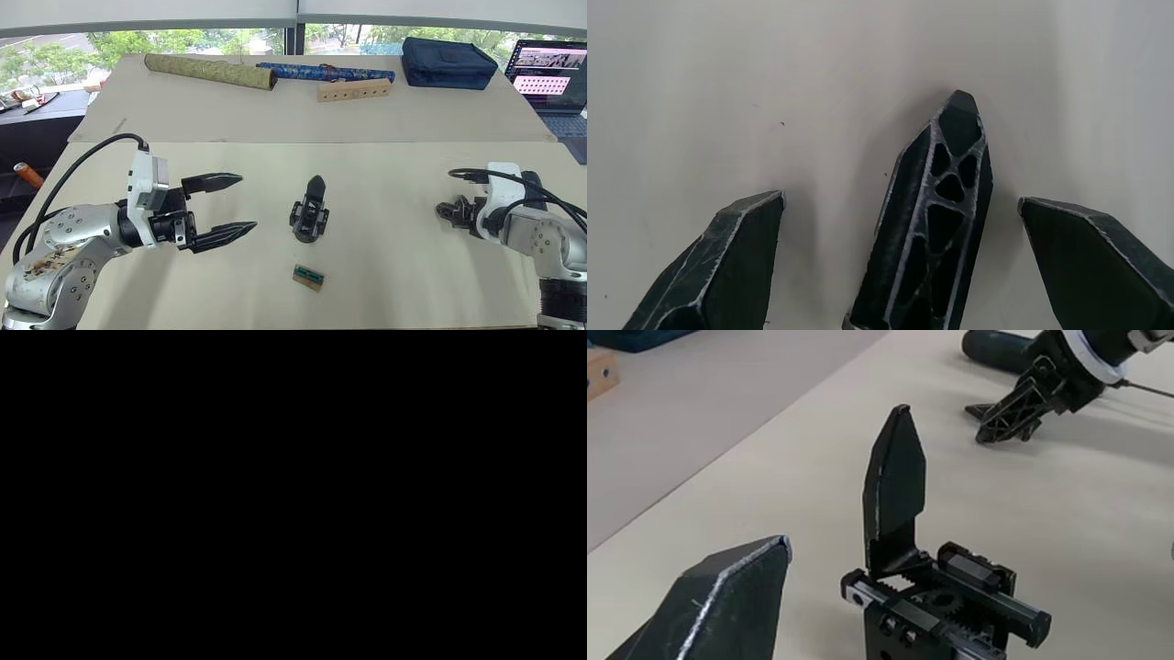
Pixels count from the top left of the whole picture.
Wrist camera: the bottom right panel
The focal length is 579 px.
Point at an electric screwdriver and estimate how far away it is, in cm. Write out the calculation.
Pixel: (1005, 346)
Opposite edges: (991, 369), (1001, 332)
Apparent size = √((1001 - 991)² + (369 - 332)²) = 38 px
True size ≈ 3.9 cm
Depth = focal length × true size / apparent size = 579 × 3.9 / 38 = 59.4 cm
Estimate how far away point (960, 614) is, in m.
0.231
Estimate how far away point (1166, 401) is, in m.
0.551
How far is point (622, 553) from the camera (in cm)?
35.0
